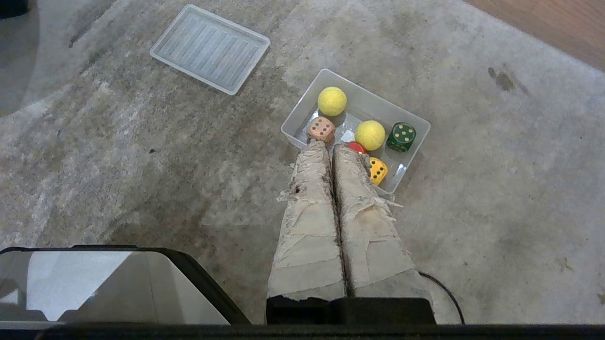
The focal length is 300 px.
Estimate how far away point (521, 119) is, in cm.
68.2
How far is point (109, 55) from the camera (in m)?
0.785
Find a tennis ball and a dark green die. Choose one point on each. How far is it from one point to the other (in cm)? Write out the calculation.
Tennis ball: pixel (332, 97), depth ≈ 65.1 cm
Dark green die: pixel (402, 136), depth ≈ 63.1 cm
Offset across the image ≈ 16.7 cm
Depth offset = 65.1 - 63.1 = 2.0 cm
Straight-line distance = sqrt(offset across the image^2 + depth offset^2) = sqrt(16.7^2 + 2.0^2) = 16.8 cm
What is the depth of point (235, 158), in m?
0.689
